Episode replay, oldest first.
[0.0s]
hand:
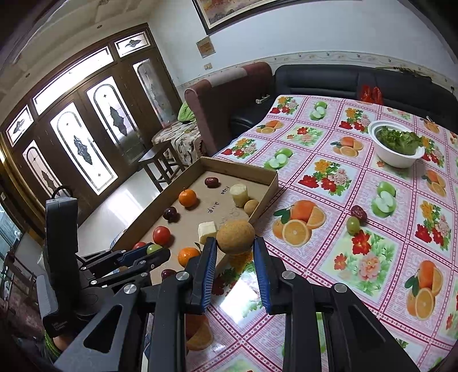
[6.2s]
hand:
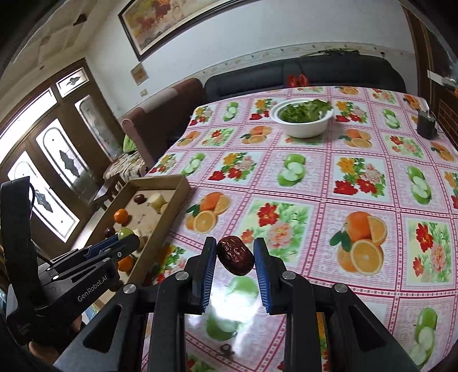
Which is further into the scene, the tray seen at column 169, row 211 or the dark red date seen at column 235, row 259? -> The tray.
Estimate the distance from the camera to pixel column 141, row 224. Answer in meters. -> Approx. 0.328m.
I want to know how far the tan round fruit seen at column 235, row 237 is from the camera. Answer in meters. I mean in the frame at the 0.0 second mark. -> Approx. 0.117m.
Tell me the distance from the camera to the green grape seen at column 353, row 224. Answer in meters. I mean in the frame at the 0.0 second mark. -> Approx. 0.208m.
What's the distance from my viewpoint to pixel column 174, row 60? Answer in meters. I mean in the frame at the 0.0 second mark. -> Approx. 2.348m.
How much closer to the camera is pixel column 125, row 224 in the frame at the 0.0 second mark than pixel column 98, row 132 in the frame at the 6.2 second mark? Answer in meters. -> 0.542m.
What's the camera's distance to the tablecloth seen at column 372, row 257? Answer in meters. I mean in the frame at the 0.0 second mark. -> Approx. 0.177m.
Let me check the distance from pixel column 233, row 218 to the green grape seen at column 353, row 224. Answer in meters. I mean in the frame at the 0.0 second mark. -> Approx. 0.194m.
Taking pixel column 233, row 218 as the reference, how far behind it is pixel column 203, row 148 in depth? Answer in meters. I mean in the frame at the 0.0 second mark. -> Approx. 1.351m.
